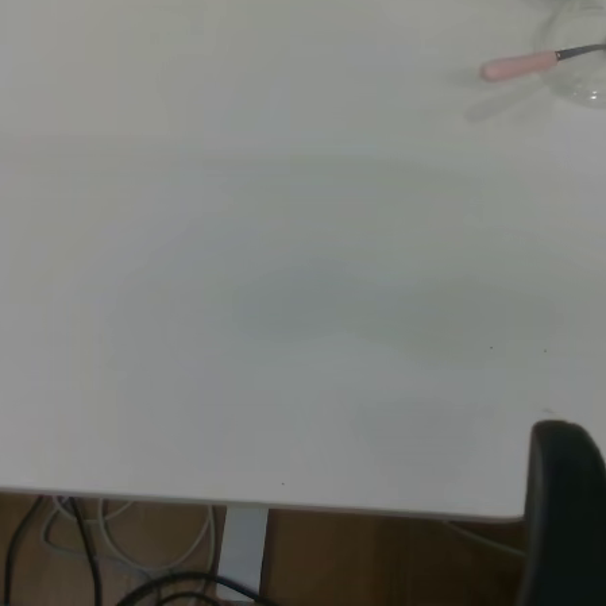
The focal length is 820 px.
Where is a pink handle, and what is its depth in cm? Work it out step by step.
Position in the image: (509, 66)
Opposite edges: (480, 74), (556, 58)
Span in the image = √((556 - 480)² + (74 - 58)²) = 78 px
True span ≈ 5.4 cm
Distance from the camera = focal length · true span / span in the image = 820 · 5.4 / 78 = 56.8 cm
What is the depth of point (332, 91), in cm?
56.0
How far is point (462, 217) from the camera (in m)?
0.521
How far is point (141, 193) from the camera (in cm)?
52.6
